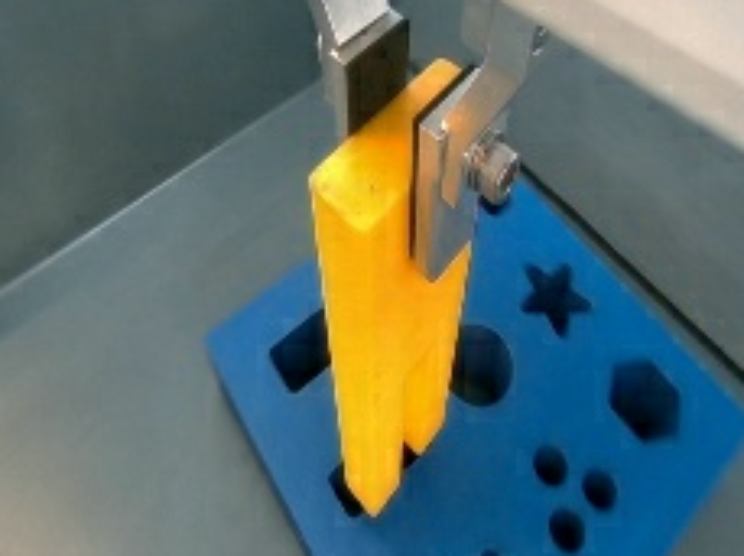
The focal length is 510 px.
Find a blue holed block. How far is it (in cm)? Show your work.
Position in the image: (579, 440)
Endpoints: (312, 554), (693, 357)
Size in the image = sqrt((693 - 312)^2 + (554 - 357)^2) = 429 px
Actual size: about 23.8 cm
Depth = focal length * actual size / size in the image = 510 * 23.8 / 429 = 28.3 cm
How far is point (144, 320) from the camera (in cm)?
36.7
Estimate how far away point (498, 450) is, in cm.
27.6
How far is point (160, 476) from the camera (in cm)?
31.7
